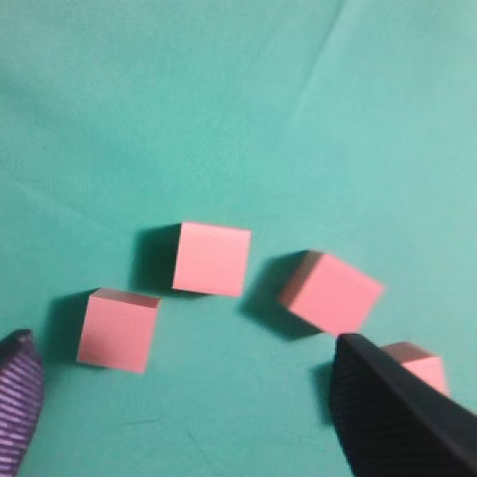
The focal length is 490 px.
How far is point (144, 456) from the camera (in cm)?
25.5
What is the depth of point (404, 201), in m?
0.254
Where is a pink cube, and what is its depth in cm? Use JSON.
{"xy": [117, 335], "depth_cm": 22.4}
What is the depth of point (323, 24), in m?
0.259
